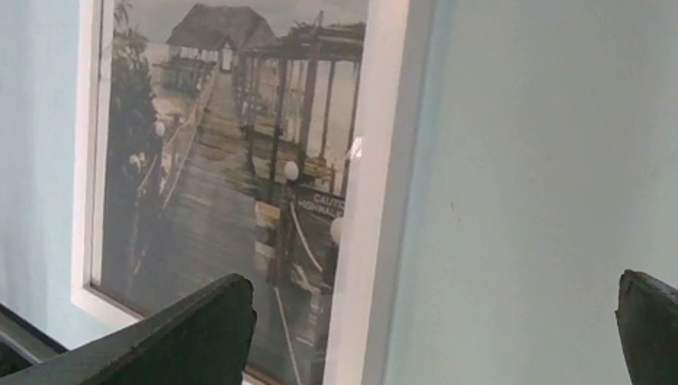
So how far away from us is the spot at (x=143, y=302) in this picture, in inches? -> 21.2 inches.
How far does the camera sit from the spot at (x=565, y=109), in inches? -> I'd say 11.3 inches.
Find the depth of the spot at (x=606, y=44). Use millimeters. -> Around 271 millimeters.
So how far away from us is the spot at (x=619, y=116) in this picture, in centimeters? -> It's 26.9 centimeters away.
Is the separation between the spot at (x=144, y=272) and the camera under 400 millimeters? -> no
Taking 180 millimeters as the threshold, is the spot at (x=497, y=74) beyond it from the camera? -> yes
